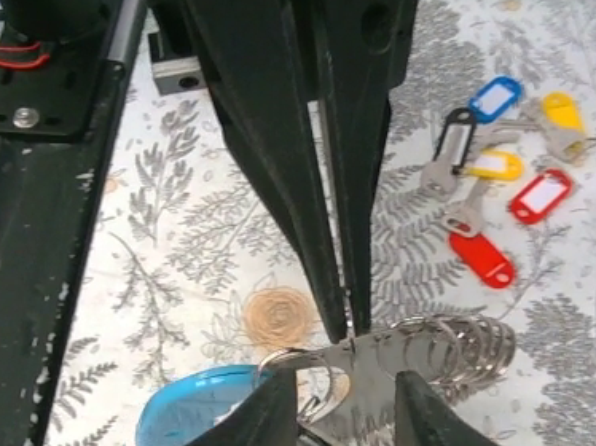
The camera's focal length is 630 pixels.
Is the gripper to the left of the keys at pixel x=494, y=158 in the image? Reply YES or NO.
YES
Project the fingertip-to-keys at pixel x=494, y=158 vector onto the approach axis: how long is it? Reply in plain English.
Moving straight along its axis, the tool tip reaches the level of the keys at pixel x=494, y=158 after 10.0 inches.
